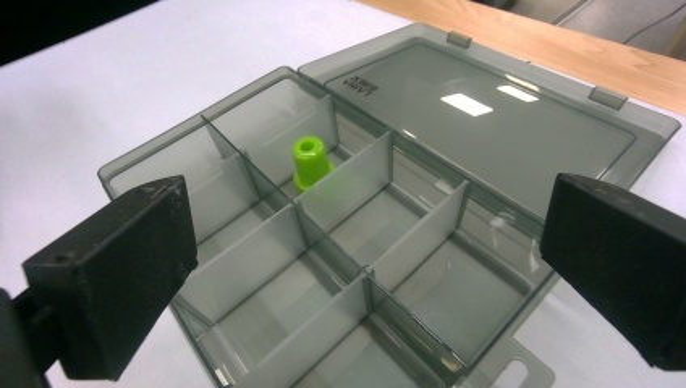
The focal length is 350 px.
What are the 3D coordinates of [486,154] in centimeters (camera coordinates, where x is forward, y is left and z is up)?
(22.2, -9.1, 2.5)

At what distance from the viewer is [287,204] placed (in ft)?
0.56

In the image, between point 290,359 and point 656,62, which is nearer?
point 290,359

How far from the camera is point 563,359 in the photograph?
0.486 feet

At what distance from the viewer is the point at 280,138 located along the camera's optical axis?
0.20 meters

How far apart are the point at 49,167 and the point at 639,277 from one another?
1.113 feet

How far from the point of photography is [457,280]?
17.3 centimetres

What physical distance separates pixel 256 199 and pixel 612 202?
0.18 meters

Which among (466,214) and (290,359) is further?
(466,214)

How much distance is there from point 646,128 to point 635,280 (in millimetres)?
215

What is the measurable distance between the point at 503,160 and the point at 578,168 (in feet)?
0.14

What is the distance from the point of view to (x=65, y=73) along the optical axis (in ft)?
1.14

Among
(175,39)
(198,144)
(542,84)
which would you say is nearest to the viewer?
(198,144)

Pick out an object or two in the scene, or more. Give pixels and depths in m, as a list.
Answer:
- upright green peg [311, 162]: 0.185 m
- open organizer box [243, 322]: 0.172 m

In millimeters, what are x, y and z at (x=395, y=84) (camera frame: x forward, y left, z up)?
(266, -40, 82)

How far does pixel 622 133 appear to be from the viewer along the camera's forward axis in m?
0.22

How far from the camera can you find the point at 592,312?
159mm

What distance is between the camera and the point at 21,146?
28.1 centimetres
